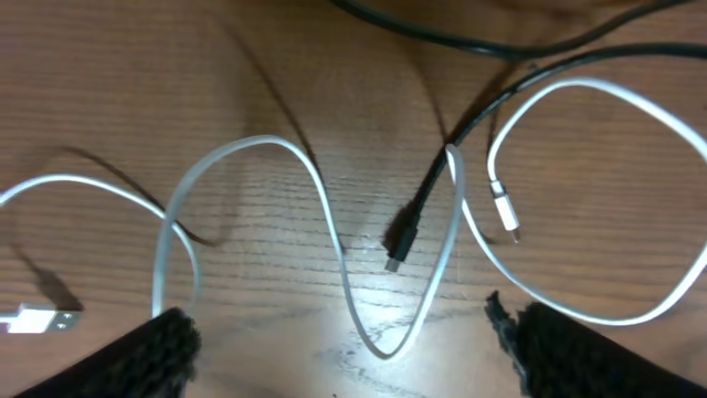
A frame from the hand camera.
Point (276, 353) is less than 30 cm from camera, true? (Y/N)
Y
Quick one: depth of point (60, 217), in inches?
roughly 7 in
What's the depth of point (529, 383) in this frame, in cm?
roughly 9 cm
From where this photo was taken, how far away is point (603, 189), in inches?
roughly 7 in
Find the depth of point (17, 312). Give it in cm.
roughly 19 cm
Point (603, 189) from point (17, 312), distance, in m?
roughly 0.32 m
